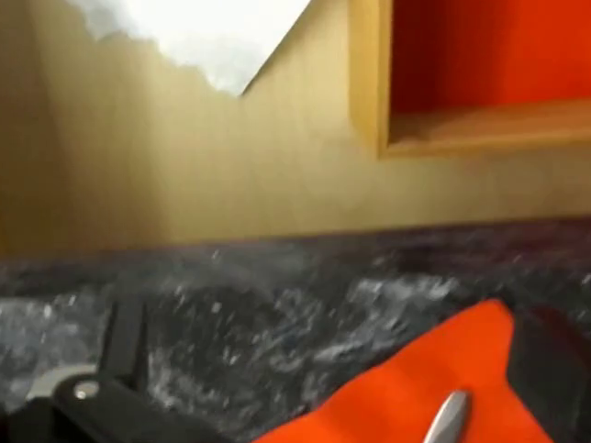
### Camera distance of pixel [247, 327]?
Close to 23.5 cm.

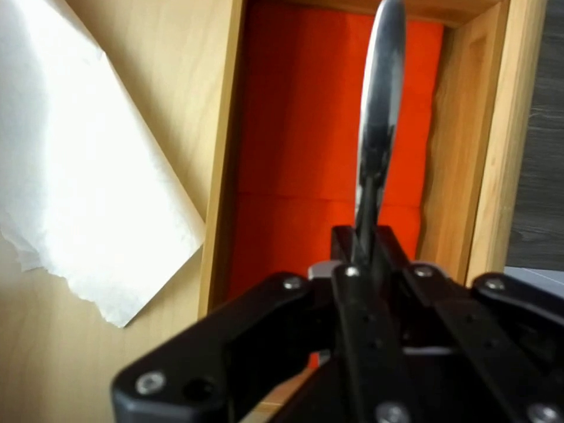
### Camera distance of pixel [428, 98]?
Close to 29.2 cm.

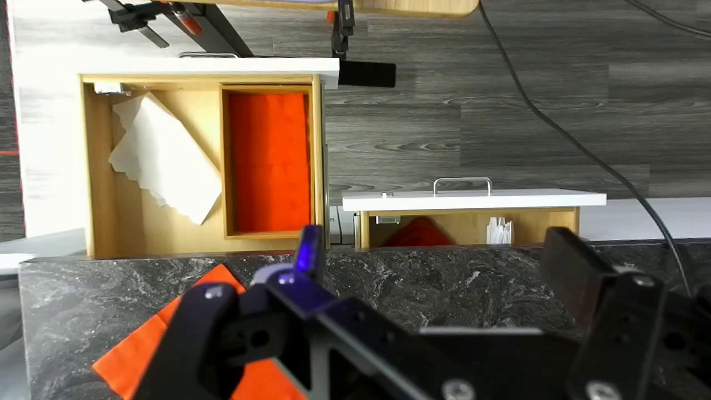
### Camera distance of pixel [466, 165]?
Close to 155.7 cm.

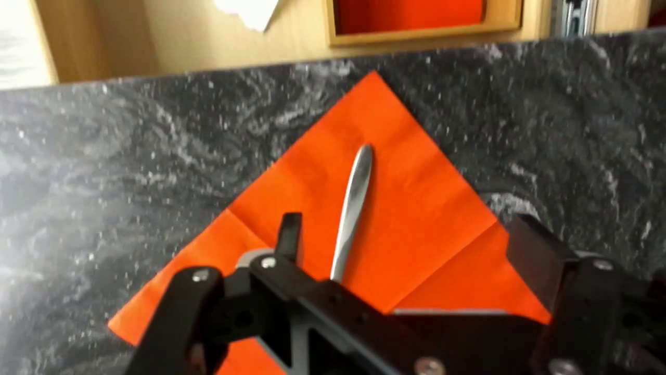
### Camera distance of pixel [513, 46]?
Close to 22.0 cm.

